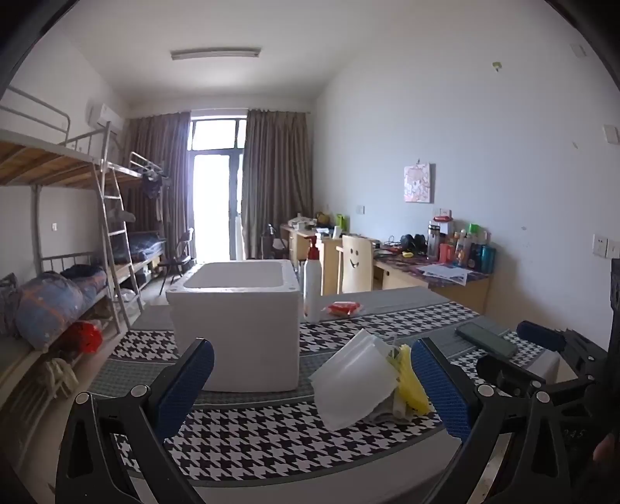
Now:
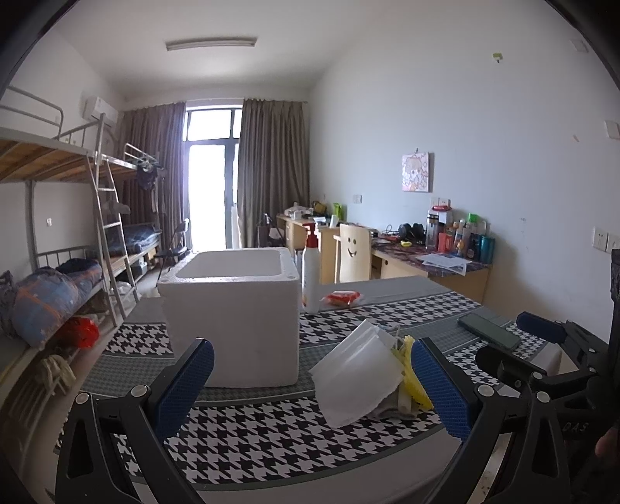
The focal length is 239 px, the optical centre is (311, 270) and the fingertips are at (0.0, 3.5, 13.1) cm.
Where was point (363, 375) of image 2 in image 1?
[359, 382]
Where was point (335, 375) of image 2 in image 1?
[333, 381]
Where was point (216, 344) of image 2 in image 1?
[217, 347]
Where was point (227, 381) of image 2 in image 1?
[229, 385]
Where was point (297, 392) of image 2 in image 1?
[297, 397]
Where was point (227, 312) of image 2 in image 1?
[232, 320]
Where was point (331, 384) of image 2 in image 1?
[329, 390]
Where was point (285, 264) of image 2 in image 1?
[287, 276]
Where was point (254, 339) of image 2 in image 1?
[257, 346]
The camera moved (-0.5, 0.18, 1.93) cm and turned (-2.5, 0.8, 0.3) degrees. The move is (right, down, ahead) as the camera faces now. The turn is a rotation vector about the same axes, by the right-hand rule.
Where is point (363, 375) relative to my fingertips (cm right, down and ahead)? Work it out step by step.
Match in image 1: (359, 382)
Lens distortion: small
Without the rotation = (359, 382) rotated by (2.5, -0.8, -0.3) degrees = (355, 369)
Disparity in x = 355 - 363 = -8 px, too small to triangulate
Depth ~ 27.6 cm
Right of the camera ~ 6.6 cm
Down from the camera ~ 13.4 cm
Offset = (right, down, depth) - fingertips = (6.6, 13.4, 27.6) - (0.0, 3.5, 13.1) = (6.6, 9.9, 14.5) cm
Would closing now pinch that exact spot? no
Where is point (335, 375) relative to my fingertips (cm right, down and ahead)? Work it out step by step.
Match in image 1: (333, 381)
Lens distortion: small
Without the rotation = (333, 381) rotated by (2.5, -0.8, -0.3) degrees = (330, 368)
Disparity in y = 368 - 375 = -7 px, too small to triangulate
Depth ~ 29.2 cm
Right of the camera ~ 3.1 cm
Down from the camera ~ 13.8 cm
Offset = (right, down, depth) - fingertips = (3.1, 13.8, 29.2) - (0.0, 3.5, 13.1) = (3.1, 10.3, 16.1) cm
Would closing now pinch that exact spot? no
